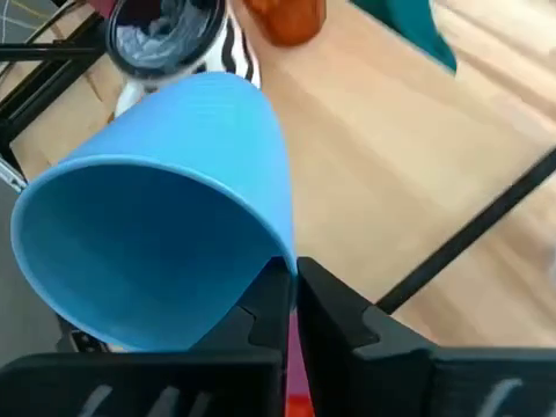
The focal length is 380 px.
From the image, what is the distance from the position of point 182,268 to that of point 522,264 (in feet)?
1.25

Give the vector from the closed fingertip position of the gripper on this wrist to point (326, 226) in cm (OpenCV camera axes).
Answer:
(3.4, -0.4, 19.9)

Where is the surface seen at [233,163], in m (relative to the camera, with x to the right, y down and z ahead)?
(-0.011, -0.011, 0.091)

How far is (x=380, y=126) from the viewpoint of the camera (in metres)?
0.32

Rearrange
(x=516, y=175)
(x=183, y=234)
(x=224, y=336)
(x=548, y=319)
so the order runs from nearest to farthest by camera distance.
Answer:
(x=224, y=336)
(x=183, y=234)
(x=516, y=175)
(x=548, y=319)

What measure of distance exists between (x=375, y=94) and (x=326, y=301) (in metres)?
0.28

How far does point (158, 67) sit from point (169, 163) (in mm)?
223

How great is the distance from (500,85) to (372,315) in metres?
0.47

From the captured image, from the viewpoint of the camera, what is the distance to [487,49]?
0.46 metres

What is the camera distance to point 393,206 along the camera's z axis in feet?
0.97

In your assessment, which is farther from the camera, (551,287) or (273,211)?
(551,287)

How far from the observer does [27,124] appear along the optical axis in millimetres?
648

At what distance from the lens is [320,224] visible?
31.0cm

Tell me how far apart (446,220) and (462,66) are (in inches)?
10.79

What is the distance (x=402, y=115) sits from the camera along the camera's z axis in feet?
1.03

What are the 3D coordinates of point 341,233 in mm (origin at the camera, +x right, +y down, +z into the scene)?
(50, 20, 304)

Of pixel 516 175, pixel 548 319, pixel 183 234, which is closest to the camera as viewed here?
pixel 183 234

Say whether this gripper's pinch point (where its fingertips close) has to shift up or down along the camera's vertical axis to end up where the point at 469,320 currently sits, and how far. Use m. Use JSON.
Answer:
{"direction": "down", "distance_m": 0.095}

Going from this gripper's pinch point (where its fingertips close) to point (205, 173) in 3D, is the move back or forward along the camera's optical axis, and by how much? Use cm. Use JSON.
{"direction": "back", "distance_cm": 2.9}

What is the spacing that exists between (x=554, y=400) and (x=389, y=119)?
0.30m

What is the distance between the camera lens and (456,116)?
0.989 ft

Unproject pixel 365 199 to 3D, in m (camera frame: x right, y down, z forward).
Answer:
(0.070, -0.007, 0.304)

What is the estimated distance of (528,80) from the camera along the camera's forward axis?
439mm

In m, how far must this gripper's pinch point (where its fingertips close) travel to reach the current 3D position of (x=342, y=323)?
0.04

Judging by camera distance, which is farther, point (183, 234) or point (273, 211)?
point (183, 234)

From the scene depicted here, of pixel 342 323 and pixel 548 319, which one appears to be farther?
pixel 548 319

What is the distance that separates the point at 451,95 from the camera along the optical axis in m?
0.31
